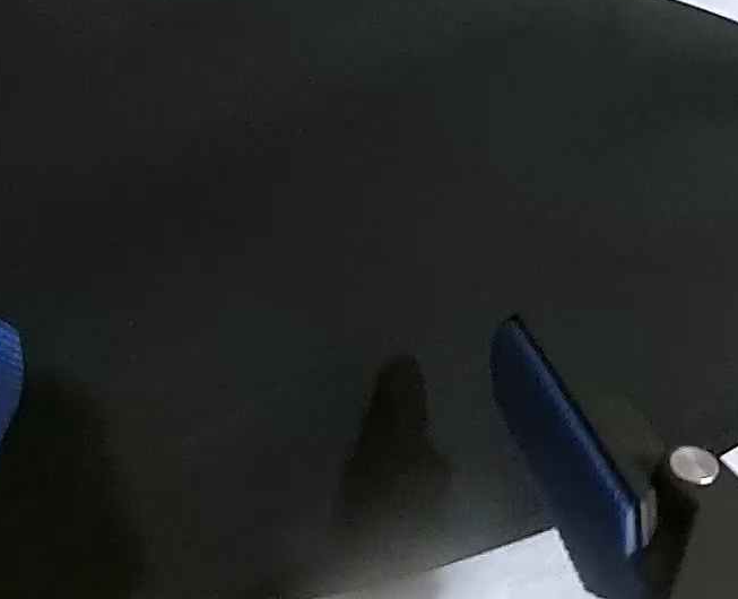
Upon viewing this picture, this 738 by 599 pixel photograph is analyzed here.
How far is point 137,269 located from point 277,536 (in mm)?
57

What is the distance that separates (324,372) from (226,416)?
0.069 feet

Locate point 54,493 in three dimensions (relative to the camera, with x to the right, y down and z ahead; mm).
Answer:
(-54, 37, 113)

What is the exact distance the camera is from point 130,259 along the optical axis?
0.125m

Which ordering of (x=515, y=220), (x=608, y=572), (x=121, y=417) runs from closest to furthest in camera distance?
1. (x=608, y=572)
2. (x=121, y=417)
3. (x=515, y=220)

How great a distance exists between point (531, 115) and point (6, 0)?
0.412 feet

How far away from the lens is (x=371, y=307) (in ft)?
0.467

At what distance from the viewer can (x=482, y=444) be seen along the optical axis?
14.7 cm

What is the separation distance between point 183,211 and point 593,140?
107mm

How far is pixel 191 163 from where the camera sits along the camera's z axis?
0.132 metres

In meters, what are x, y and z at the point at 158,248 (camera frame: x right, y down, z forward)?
(-0.039, -0.009, 0.127)

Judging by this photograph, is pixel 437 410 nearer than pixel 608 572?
No

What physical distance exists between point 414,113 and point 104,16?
0.234ft

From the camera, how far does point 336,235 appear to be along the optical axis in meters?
0.142

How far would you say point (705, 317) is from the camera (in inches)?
7.09

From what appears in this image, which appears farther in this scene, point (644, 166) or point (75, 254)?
point (644, 166)

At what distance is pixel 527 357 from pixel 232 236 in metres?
0.060

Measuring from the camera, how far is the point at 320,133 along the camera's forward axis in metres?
0.144

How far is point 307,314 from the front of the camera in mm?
137

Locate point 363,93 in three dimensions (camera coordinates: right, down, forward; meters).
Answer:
(-0.001, -0.045, 0.149)

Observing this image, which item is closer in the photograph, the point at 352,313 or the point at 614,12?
the point at 352,313

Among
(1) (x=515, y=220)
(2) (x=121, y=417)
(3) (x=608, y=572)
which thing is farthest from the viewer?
(1) (x=515, y=220)

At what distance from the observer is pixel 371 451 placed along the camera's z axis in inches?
5.42
